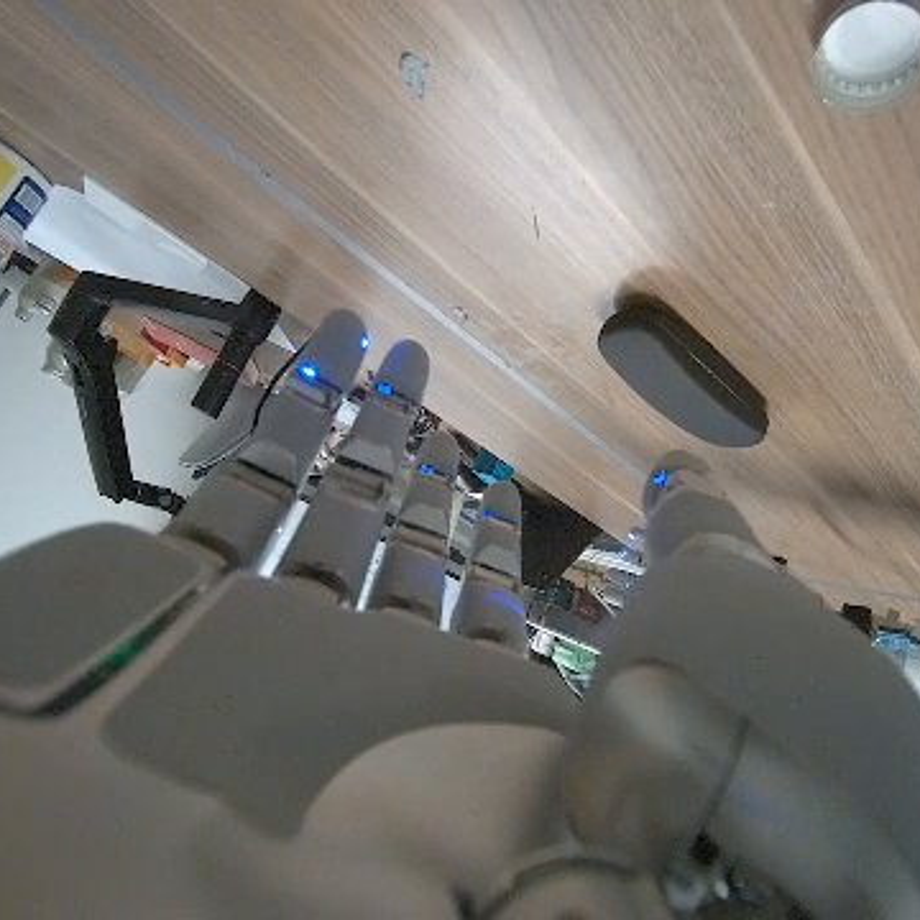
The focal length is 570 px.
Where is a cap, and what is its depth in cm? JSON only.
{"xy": [875, 42], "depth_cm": 20.2}
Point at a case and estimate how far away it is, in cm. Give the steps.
Position in the image: (681, 376)
Endpoints: (655, 407), (712, 345)
Size in the image = sqrt((712 - 655)^2 + (407 - 345)^2) = 84 px
True size ≈ 6.1 cm
Distance = focal length * true size / size in the image = 570 * 6.1 / 84 = 41.4 cm
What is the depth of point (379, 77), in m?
0.325
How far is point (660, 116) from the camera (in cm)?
27.3
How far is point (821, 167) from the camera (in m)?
0.262
